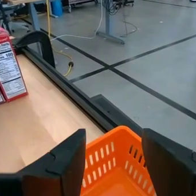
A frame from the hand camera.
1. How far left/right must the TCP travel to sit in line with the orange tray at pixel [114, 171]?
right 1.2 cm
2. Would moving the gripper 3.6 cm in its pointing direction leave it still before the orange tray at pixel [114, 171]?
yes
